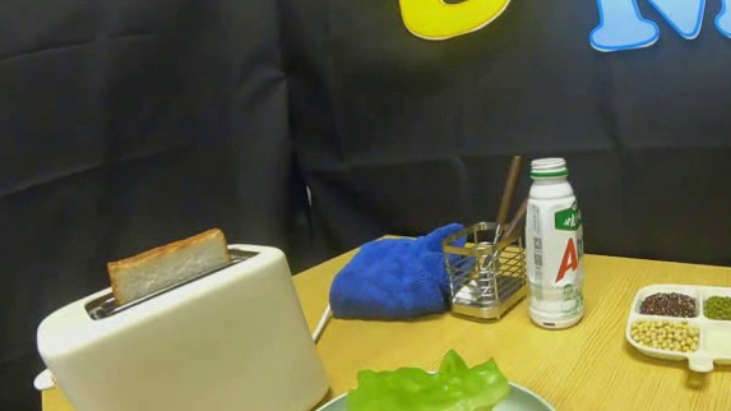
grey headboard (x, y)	Not in this picture.
toast visible	True.
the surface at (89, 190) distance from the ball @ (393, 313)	No ball visible.
toaster in view	True.
the surface at (180, 225) distance to camera	102.7 cm.
